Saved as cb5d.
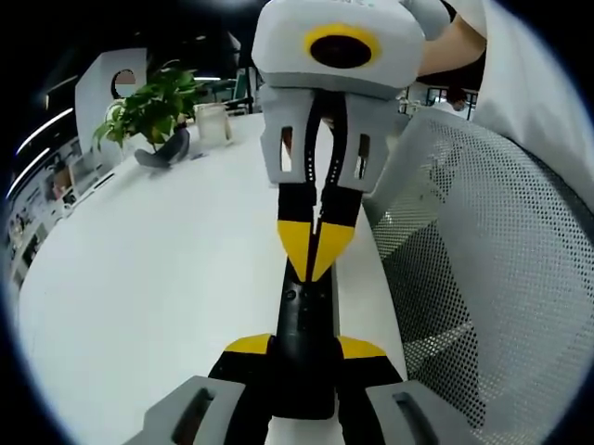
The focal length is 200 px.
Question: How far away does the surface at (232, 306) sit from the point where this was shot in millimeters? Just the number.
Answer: 145

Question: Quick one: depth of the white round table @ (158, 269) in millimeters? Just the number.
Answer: 167

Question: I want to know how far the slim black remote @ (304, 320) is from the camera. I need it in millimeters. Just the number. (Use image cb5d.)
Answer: 120

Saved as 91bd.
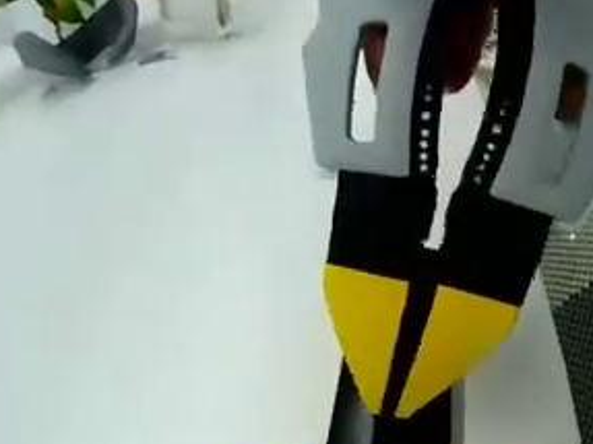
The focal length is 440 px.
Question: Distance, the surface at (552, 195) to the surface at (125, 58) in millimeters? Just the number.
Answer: 566

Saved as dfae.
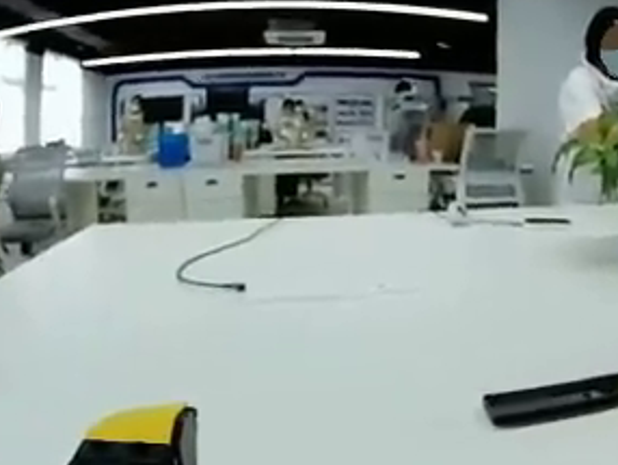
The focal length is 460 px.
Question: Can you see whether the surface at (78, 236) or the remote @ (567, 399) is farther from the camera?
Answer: surface at (78, 236)

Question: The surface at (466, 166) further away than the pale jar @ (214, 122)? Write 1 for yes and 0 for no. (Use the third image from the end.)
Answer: 0

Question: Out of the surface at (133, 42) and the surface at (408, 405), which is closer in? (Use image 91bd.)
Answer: surface at (408, 405)

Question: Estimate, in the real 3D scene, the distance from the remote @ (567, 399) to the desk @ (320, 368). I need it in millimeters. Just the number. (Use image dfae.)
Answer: 236

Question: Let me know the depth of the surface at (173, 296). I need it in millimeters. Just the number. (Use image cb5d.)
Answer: 146

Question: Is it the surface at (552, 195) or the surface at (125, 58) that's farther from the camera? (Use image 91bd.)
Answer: surface at (125, 58)

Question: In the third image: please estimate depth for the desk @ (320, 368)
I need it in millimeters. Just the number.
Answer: 448

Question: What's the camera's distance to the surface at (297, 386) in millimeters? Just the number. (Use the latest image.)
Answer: 418

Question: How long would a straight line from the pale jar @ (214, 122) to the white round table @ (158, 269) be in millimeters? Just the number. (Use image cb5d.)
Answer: 449

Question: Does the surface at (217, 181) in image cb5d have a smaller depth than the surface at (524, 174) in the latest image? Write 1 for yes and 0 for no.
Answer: 1

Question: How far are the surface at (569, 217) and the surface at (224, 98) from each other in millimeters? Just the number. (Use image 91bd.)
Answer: 336

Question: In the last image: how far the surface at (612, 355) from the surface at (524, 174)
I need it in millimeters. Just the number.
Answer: 2809

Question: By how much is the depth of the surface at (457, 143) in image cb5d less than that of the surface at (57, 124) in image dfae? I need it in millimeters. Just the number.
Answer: 4726

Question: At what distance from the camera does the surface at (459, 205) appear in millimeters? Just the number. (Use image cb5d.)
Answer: 150

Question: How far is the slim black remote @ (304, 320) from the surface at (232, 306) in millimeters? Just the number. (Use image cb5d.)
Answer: 64

